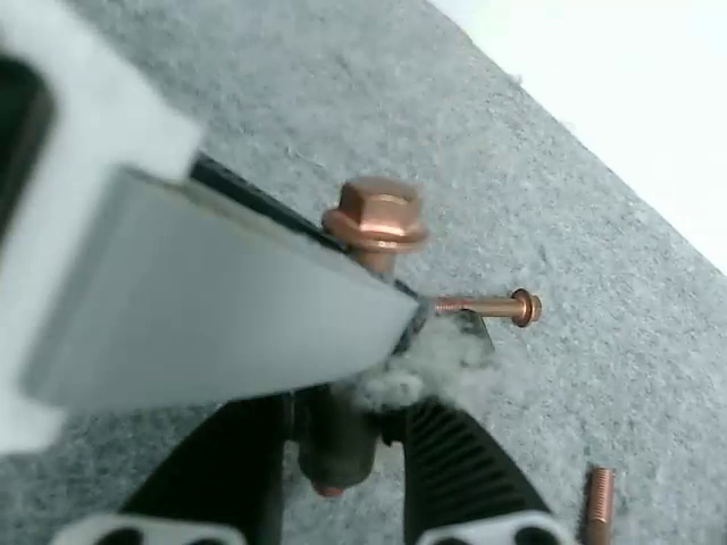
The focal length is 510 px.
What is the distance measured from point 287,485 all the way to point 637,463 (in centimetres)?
17.2

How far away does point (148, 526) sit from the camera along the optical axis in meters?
0.07

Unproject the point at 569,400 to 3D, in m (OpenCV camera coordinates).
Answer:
(0.095, 0.063, 0.253)

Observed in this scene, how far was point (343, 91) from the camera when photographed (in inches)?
13.28

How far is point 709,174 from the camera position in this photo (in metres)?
0.39

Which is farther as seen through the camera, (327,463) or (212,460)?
(327,463)

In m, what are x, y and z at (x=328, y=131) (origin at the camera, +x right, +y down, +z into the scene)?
(-0.029, -0.084, 0.304)

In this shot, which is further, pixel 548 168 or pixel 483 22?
pixel 483 22

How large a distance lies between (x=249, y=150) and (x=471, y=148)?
16.6 centimetres

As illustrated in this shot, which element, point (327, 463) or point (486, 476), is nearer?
point (486, 476)

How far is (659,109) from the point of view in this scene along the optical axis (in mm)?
395

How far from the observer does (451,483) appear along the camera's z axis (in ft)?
0.29

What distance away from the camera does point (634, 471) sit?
24.3 centimetres

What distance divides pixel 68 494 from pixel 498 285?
0.701 ft

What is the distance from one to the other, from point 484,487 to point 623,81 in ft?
1.34

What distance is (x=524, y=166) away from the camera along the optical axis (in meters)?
0.38

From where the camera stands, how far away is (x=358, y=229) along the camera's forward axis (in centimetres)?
8.6

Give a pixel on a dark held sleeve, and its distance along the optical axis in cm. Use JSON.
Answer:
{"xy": [337, 438], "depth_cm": 11.0}
